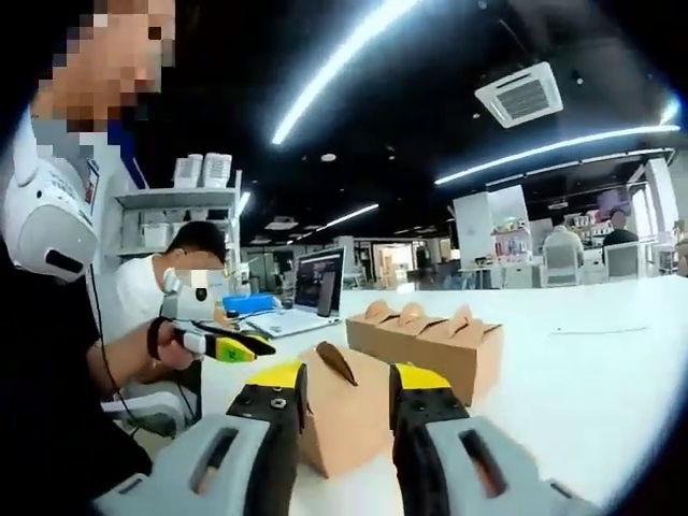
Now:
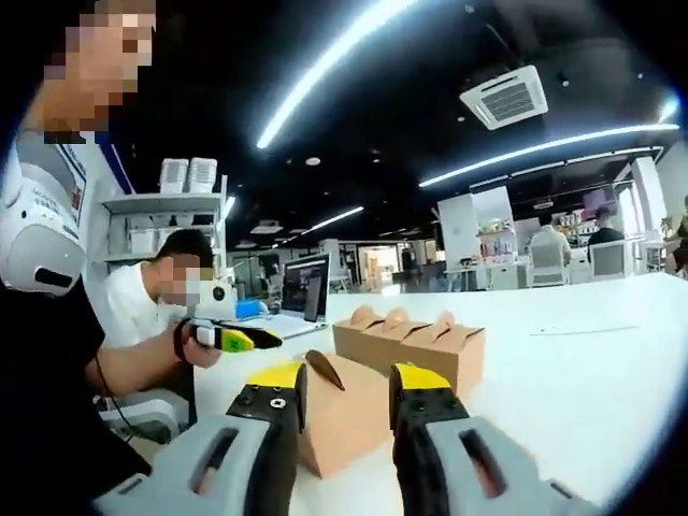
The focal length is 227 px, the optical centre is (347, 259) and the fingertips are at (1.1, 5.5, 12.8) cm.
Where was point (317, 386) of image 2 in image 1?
[329, 381]
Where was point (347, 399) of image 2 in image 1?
[360, 395]
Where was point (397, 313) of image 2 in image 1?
[412, 308]
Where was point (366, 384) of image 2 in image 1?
[380, 379]
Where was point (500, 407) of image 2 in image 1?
[515, 408]
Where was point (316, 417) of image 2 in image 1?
[325, 414]
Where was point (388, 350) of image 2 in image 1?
[403, 345]
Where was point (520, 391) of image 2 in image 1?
[537, 391]
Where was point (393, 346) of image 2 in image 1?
[409, 341]
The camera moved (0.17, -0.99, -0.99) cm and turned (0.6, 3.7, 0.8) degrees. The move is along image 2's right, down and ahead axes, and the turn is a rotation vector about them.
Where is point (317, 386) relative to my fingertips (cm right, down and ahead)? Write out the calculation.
Same point in image 1: (329, 381)
Lens distortion: too large to triangulate
Estimated depth ≈ 17.9 cm
Right of the camera ≈ -2.7 cm
Down from the camera ≈ 11.4 cm
From the fingertips = (right, down, depth) − fingertips = (-2.7, 11.4, 17.9) − (1.1, 5.5, 12.8) = (-3.8, 5.9, 5.1) cm
If I closed now, would that point be between the fingertips? no
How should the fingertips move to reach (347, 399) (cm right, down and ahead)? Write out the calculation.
Same point in image 1: (360, 395)
Lens distortion: too large to triangulate
Estimated depth ≈ 16.8 cm
Right of the camera ≈ 0.0 cm
Down from the camera ≈ 12.0 cm
From the fingertips = (right, down, depth) − fingertips = (0.0, 12.0, 16.8) − (1.1, 5.5, 12.8) = (-1.1, 6.5, 4.0) cm
If I closed now, would that point be between the fingertips? no
